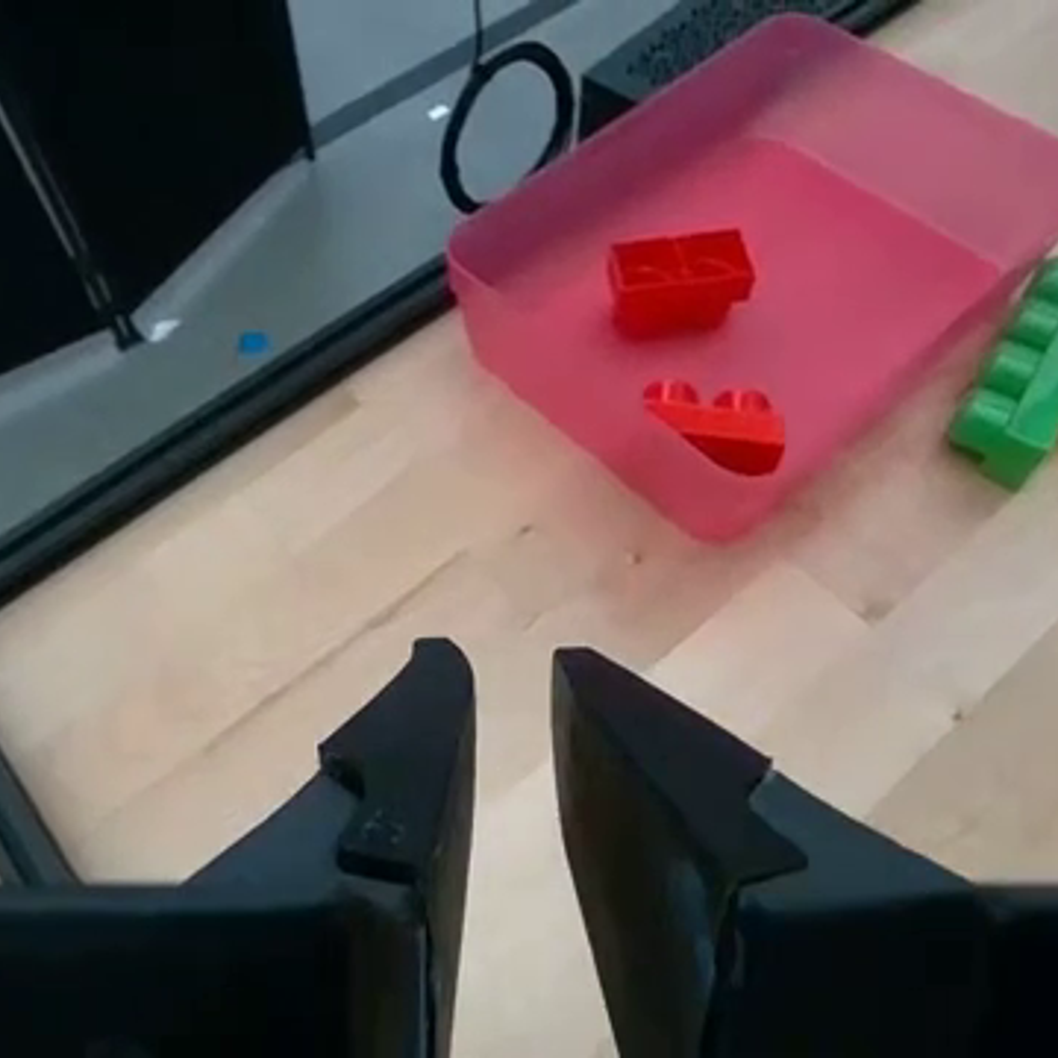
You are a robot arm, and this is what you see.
<question>width of the red block near [680, 277] less than 6 centimetres?
[A] Yes [B] No</question>
<answer>A</answer>
<question>For the red block near [680, 277] to reach the location of the green block near [1012, 412], what distances along the camera's left/right, up/down and forward/back are needed?
[A] left by 13 centimetres, down by 7 centimetres and back by 5 centimetres [B] left by 13 centimetres, up by 7 centimetres and back by 5 centimetres [C] right by 13 centimetres, up by 7 centimetres and back by 5 centimetres [D] right by 13 centimetres, down by 7 centimetres and back by 5 centimetres</question>
<answer>D</answer>
